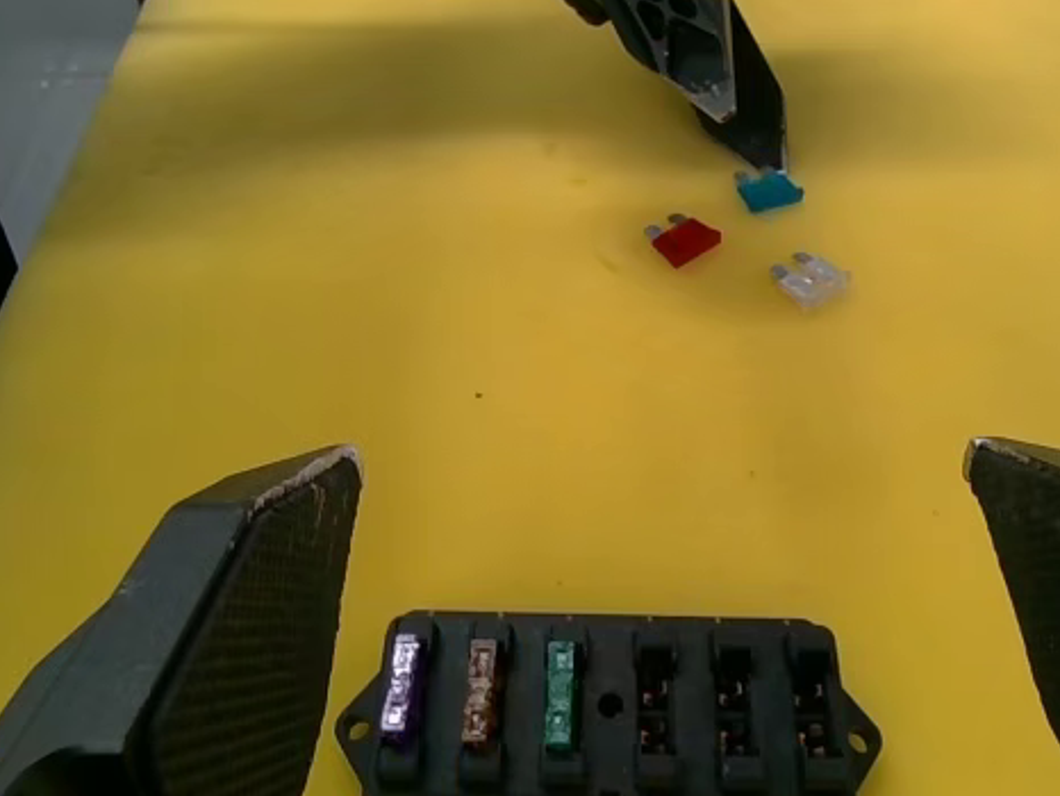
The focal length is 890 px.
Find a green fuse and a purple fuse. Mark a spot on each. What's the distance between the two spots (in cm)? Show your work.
Green fuse: at (558, 738), depth ≈ 15.8 cm
Purple fuse: at (401, 699), depth ≈ 16.3 cm
Gap in the image plane ≈ 2.9 cm
Depth gap = 16.3 − 15.8 = 0.5 cm
Straight-line distance = √(gap in the image plane² + depth gap²) = √(2.9² + 0.5²) = 2.9 cm
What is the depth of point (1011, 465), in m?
0.094
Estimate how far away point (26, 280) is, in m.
0.271
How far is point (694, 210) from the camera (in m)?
0.279
